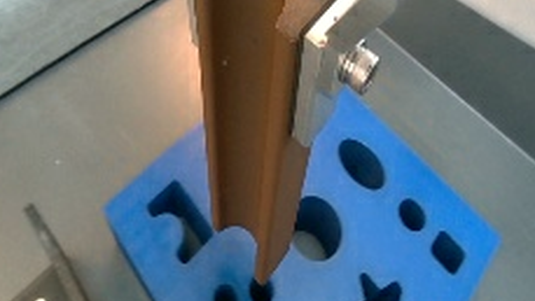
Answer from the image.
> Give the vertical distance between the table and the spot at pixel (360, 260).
5.0 centimetres
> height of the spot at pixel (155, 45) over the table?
0.0 centimetres
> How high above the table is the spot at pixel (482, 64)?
4.0 centimetres
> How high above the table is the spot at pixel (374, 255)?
5.0 centimetres
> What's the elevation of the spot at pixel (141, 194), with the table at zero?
5.1 centimetres
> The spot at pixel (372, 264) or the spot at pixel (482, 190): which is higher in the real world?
the spot at pixel (372, 264)
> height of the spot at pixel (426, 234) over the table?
5.0 centimetres
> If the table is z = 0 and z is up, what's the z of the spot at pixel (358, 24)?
24.3 centimetres
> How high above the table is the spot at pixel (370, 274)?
5.1 centimetres
